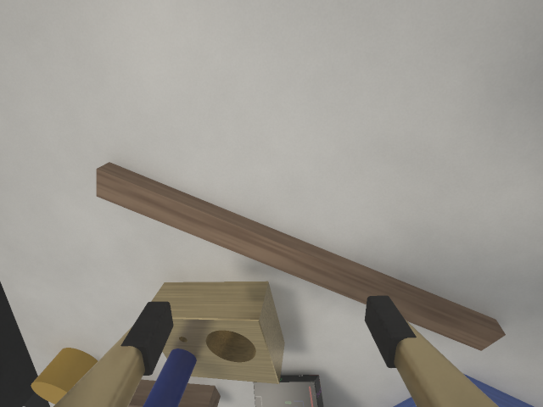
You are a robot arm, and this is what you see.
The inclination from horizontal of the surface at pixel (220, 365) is 0°.
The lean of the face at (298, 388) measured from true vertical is 44°.
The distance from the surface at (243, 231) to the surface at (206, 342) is 0.078 m.
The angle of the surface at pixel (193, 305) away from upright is 0°.
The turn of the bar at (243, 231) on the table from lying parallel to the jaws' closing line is 21°.
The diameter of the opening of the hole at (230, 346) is 0.031 m.
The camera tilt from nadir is 32°.
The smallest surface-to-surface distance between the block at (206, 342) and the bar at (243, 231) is 0.021 m.
